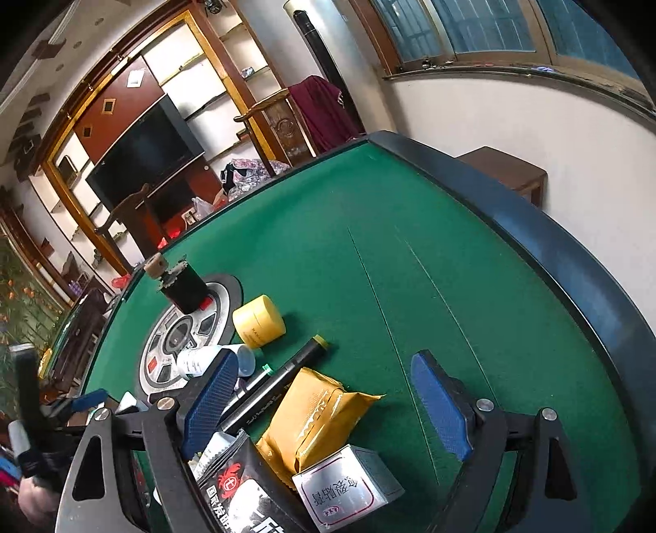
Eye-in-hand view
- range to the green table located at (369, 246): 265 mm
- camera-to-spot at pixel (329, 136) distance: 1015 mm
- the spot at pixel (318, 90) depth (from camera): 877 mm
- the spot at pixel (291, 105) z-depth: 983 mm
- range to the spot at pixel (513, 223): 188 mm
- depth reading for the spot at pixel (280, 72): 1434 mm
